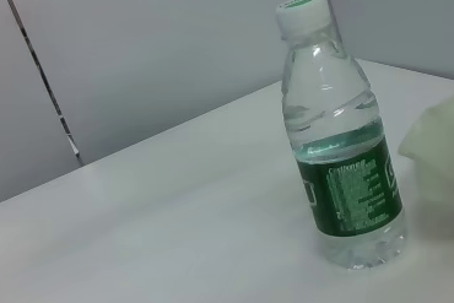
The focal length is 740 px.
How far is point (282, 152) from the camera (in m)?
0.706
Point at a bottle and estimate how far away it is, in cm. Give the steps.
Location: (330, 108)
Edges: (290, 145), (380, 118)
Apparent size = √((380 − 290)² + (145 − 118)²) = 94 px
Real size ≈ 5.8 cm
Depth = focal length × real size / apparent size = 740 × 5.8 / 94 = 45.7 cm
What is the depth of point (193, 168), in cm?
73.9
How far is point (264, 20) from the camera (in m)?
0.905
